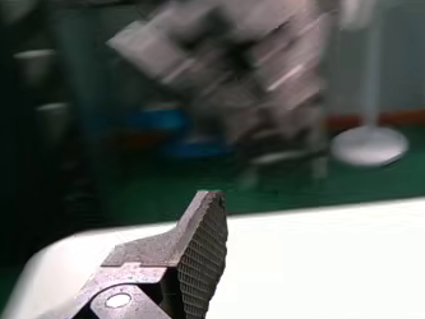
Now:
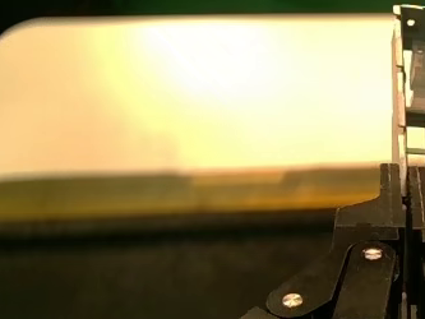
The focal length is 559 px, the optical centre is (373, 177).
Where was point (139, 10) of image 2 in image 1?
[130, 221]
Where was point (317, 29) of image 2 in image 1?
[341, 216]
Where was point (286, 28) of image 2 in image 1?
[314, 217]
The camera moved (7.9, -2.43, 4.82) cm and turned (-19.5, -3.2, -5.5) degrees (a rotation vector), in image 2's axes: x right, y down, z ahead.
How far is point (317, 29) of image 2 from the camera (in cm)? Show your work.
In image 1: (341, 216)
Lens distortion: small
Corrected for the turn = (341, 216) rotated by (19.5, 3.2, 5.5) degrees = (378, 20)
Disparity in x = 378 - 317 = 61 px
Pixels from centre = 378 - 373 = 5 px
Depth = (focal length * move right - pixels from centre * move ahead) / disparity = (559 * 7.9 - 5 * 4.82) / 61 = (4416.1 - 24.1) / 61 = 4392 / 61 = 72.0 cm
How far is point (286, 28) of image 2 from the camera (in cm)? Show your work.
In image 1: (314, 217)
Lens distortion: small
Corrected for the turn = (314, 217) rotated by (19.5, 3.2, 5.5) degrees = (350, 19)
Disparity in x = 350 - 286 = 64 px
Pixels from centre = 350 - 373 = -23 px
Depth = (focal length * move right - pixels from centre * move ahead) / disparity = (559 * 7.9 - (-23) * 4.82) / 64 = (4416.1 - (-110.86)) / 64 = 4526.96 / 64 = 70.7 cm
